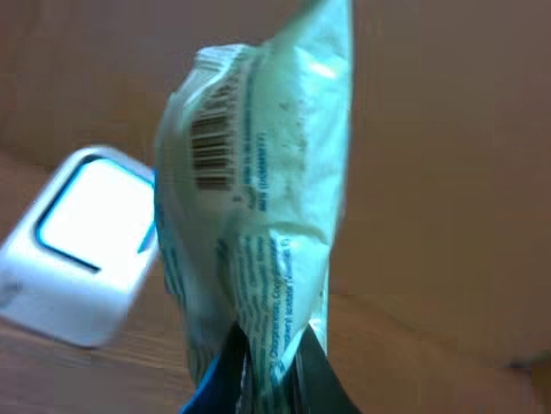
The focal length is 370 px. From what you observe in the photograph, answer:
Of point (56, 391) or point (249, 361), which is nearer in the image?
point (249, 361)

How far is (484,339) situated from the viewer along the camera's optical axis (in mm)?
579

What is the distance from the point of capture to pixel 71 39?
285 mm

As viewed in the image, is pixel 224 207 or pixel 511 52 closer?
pixel 224 207

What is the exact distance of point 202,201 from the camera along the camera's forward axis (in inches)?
3.49

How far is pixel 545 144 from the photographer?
0.346m

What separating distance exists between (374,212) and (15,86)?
1.180 ft

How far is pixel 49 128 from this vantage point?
13.24 inches

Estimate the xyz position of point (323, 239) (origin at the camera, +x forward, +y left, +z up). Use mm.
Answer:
(84, -11, -7)

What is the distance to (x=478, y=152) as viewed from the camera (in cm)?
35.4

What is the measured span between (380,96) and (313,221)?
26.7 centimetres

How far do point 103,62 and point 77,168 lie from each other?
0.094m

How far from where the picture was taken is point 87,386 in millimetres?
259

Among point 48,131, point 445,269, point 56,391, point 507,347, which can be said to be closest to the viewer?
point 56,391

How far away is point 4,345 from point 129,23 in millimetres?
244

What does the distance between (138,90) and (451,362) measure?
0.540 metres

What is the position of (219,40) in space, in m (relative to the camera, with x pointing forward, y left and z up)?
(0.287, 0.043, 0.129)

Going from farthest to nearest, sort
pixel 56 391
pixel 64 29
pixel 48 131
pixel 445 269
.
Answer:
pixel 445 269
pixel 48 131
pixel 64 29
pixel 56 391

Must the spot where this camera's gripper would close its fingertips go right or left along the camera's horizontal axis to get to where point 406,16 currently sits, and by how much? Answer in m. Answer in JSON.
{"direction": "right", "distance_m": 0.099}

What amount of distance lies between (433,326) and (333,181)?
54.6cm

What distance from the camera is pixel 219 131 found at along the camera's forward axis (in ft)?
0.276

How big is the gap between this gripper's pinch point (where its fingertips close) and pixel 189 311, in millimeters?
24

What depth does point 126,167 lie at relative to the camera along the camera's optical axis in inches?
11.30

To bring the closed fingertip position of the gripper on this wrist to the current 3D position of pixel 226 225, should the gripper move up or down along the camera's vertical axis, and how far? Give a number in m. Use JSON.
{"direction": "up", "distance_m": 0.030}

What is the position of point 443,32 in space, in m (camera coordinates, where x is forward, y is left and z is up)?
(0.284, -0.129, 0.133)

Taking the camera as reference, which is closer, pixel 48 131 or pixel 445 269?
pixel 48 131

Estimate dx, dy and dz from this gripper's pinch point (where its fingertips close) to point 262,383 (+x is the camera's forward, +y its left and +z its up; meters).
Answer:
(-0.017, 0.001, -0.003)
